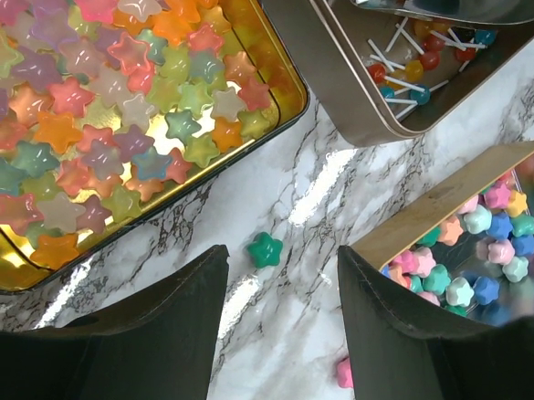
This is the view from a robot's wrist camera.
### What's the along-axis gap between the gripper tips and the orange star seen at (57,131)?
Approx. 6.8 cm.

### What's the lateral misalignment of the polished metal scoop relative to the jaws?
Right 13.3 cm.

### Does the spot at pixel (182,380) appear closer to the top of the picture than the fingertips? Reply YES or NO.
NO.

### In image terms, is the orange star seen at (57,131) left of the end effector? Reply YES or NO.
YES.

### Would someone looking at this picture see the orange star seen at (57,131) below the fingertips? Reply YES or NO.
NO.

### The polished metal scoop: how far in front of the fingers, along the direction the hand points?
Approx. 14.9 cm.

